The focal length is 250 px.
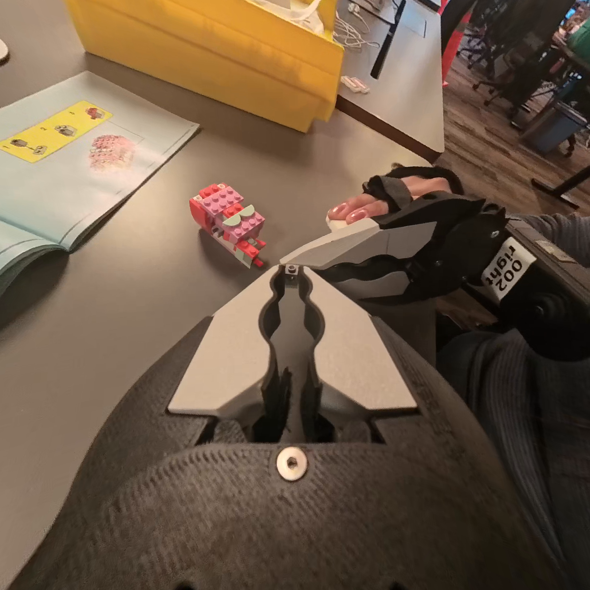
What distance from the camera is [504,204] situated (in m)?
2.063

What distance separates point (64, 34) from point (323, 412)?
0.465 metres

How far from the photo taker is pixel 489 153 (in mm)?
2471

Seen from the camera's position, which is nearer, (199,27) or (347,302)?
(347,302)

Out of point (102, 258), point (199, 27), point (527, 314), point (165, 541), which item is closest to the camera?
point (165, 541)

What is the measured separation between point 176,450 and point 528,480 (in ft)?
0.806

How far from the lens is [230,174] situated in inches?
10.30

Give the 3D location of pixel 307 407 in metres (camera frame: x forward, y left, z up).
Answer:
(0.179, -0.009, -0.081)

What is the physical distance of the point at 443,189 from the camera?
0.634ft

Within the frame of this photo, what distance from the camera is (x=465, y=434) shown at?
5.9 cm

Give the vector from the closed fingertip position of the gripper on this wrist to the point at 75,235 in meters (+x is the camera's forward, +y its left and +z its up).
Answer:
(0.024, 0.156, 0.027)

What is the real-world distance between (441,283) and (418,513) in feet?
0.609

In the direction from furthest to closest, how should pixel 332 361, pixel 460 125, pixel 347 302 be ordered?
1. pixel 460 125
2. pixel 347 302
3. pixel 332 361

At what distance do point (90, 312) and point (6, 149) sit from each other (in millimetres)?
156

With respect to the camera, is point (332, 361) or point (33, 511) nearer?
point (332, 361)

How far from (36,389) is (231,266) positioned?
0.139 m

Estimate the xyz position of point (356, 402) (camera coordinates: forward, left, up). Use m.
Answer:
(0.066, -0.016, -0.028)

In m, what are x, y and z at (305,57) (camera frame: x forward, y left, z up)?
(0.260, -0.011, 0.250)

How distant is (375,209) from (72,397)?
0.709 feet

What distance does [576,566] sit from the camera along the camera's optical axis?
147mm

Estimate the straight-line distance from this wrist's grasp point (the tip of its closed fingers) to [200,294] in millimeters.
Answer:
85

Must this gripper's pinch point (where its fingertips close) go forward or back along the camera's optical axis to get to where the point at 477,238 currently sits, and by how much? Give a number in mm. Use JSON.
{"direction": "forward", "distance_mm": 20}

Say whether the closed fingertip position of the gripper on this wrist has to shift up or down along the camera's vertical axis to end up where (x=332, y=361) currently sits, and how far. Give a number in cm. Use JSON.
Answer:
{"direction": "down", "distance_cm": 3.6}

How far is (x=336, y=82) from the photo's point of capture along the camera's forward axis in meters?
0.279

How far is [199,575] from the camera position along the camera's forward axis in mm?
38

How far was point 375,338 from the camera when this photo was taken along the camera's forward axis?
0.282 ft
